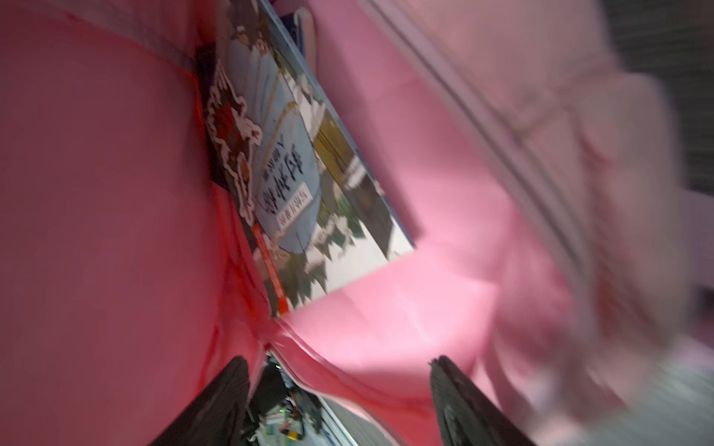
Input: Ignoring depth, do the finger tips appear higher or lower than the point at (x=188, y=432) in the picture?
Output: In the picture, the finger tips appear higher than the point at (x=188, y=432).
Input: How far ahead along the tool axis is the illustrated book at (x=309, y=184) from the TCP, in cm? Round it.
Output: Around 10 centimetres to go.
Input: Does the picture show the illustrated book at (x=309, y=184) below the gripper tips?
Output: No.
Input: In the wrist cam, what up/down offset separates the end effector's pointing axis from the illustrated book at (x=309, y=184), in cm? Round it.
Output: Target offset 4 centimetres up.
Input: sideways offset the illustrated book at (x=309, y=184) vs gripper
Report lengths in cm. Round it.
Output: About 3 centimetres to the left.
